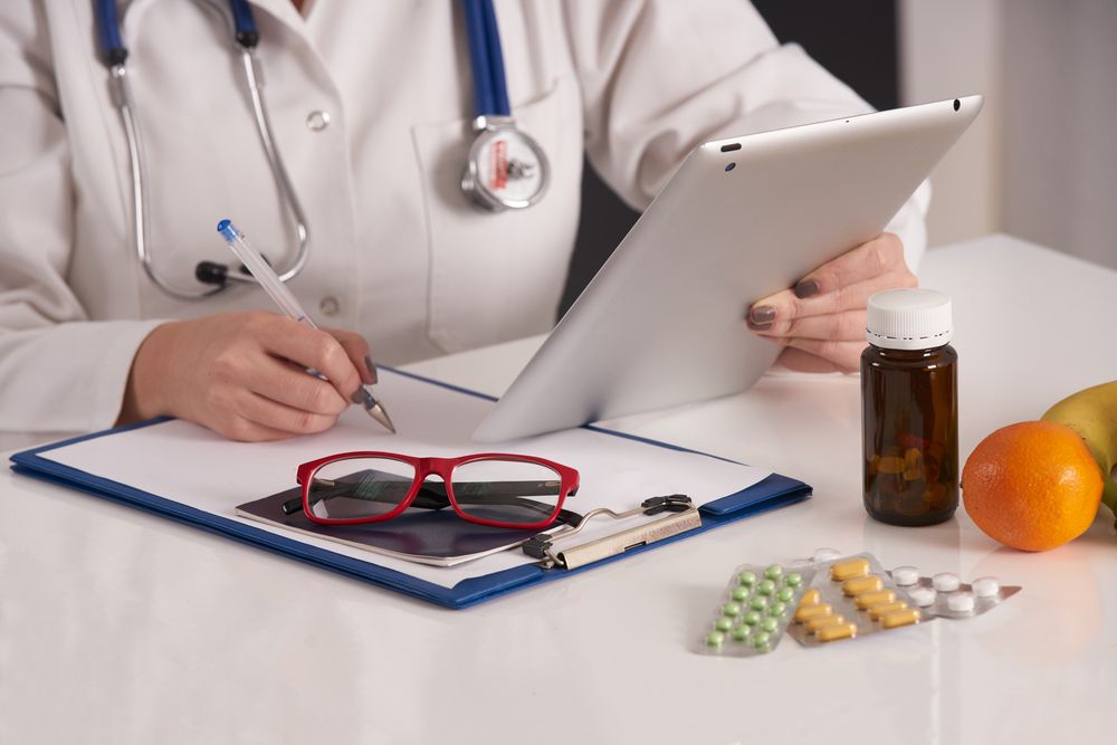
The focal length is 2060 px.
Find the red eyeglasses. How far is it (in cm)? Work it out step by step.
Location: (456, 489)
Edges: (284, 505), (576, 489)
Span in the image = √((576 − 284)² + (505 − 489)²) = 292 px
Real span ≈ 13.4 cm
Distance from the camera = focal length × real span / span in the image = 2060 × 13.4 / 292 = 94.5 cm
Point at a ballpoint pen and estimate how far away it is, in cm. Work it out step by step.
Location: (288, 306)
Edges: (221, 221), (393, 431)
Span in the image = √((393 − 221)² + (431 − 221)²) = 271 px
Real span ≈ 14.3 cm
Distance from the camera = focal length × real span / span in the image = 2060 × 14.3 / 271 = 108.7 cm
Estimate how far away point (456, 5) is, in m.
1.408
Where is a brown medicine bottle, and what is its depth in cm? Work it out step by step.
Location: (910, 408)
Edges: (908, 289), (913, 524)
Span in the image = √((913 − 908)² + (524 − 289)²) = 235 px
Real span ≈ 10.3 cm
Distance from the camera = focal length × real span / span in the image = 2060 × 10.3 / 235 = 90.3 cm
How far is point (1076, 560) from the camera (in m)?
0.876
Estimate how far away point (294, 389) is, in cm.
104.9
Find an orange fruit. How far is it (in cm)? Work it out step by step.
Location: (1032, 485)
Edges: (962, 484), (1103, 487)
Span in the image = √((1103 − 962)² + (487 − 484)²) = 141 px
Real span ≈ 6.0 cm
Distance from the camera = focal length × real span / span in the image = 2060 × 6.0 / 141 = 87.7 cm
